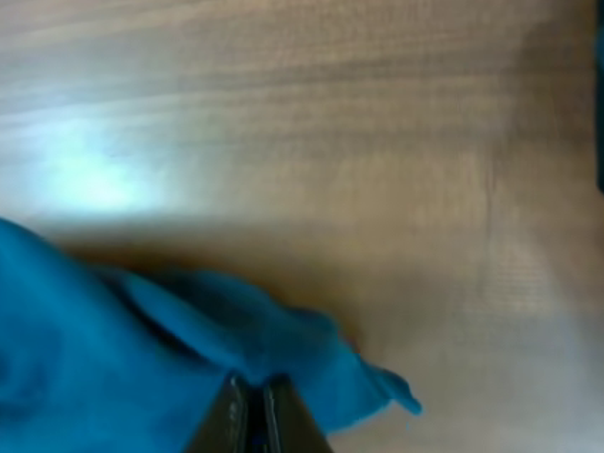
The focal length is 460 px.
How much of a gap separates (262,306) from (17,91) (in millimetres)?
267

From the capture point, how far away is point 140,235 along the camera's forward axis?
13.29 inches

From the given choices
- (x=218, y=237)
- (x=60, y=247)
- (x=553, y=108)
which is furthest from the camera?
(x=60, y=247)

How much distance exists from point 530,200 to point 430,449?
0.551ft

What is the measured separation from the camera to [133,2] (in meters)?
0.334

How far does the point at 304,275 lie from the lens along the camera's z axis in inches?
12.41

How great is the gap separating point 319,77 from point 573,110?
15.3 centimetres

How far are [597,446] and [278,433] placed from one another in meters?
0.297

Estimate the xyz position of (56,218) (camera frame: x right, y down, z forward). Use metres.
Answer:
(-0.195, -0.006, 0.351)

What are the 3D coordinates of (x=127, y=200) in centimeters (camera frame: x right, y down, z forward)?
(-13.2, -2.0, 33.9)

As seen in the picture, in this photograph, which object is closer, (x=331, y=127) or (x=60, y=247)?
(x=331, y=127)

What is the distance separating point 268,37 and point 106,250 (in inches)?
7.77

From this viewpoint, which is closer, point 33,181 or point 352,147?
point 352,147

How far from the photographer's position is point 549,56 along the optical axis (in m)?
0.284

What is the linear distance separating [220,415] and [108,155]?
31.4 cm

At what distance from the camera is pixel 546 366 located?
0.948ft

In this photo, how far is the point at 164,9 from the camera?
1.081 feet

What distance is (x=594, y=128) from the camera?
0.922 ft

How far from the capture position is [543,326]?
28.9cm

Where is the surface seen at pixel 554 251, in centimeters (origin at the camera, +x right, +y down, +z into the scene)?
(15.0, 1.5, 28.7)

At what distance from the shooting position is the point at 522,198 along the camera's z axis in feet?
0.948

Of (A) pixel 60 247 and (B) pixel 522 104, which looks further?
(A) pixel 60 247

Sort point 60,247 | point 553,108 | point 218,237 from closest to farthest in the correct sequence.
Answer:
point 553,108 < point 218,237 < point 60,247
